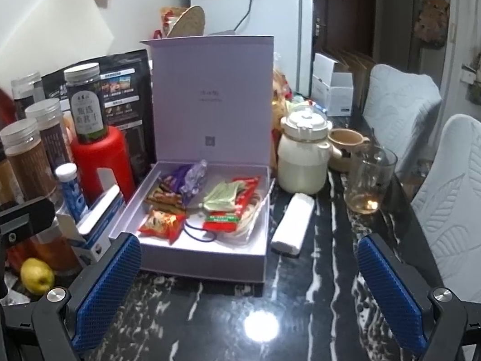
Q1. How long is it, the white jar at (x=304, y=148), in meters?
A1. 0.154 m.

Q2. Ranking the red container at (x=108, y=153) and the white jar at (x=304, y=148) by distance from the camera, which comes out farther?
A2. I think the white jar.

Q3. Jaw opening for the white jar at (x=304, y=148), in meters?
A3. Probably around 0.092 m.

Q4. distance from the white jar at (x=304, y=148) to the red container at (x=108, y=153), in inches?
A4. Close to 12.8 in.

